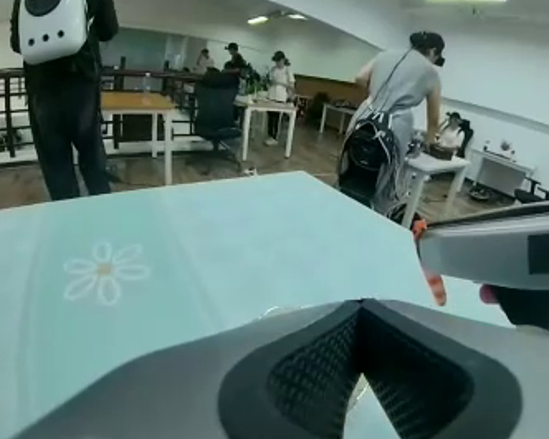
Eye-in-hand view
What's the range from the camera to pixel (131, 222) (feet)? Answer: about 1.7 ft
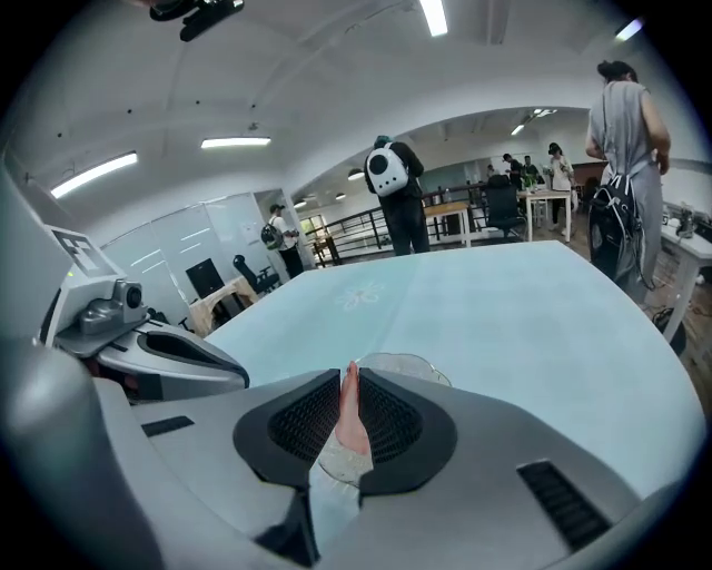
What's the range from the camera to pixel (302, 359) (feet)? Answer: about 1.0 ft
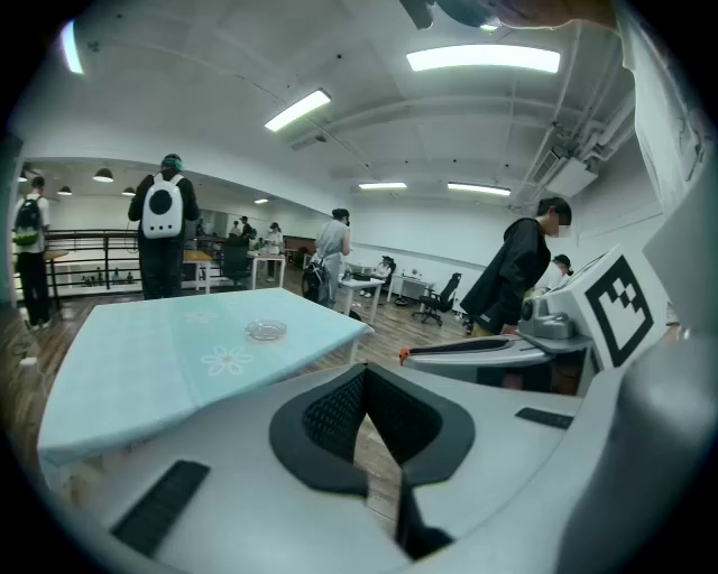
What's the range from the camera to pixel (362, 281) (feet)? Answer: about 7.3 ft
